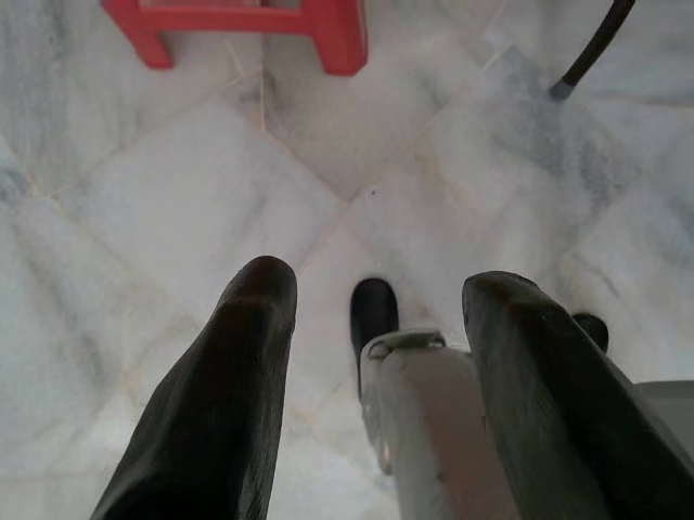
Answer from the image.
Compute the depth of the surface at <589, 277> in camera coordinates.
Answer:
635 mm
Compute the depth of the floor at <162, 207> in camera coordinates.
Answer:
650 mm
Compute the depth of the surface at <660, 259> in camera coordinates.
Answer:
631 mm
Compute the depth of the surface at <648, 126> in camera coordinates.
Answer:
628 mm
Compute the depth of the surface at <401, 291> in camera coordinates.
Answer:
641 mm
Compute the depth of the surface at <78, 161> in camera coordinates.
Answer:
655 mm
